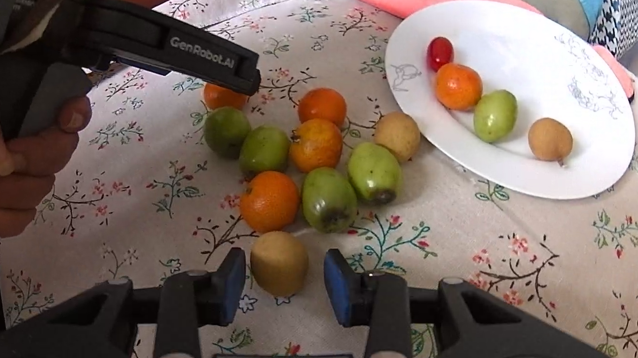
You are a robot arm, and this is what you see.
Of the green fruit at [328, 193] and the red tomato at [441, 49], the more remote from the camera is the red tomato.
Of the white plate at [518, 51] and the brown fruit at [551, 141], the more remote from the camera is the white plate.
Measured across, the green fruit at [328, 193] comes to 2.6 cm.
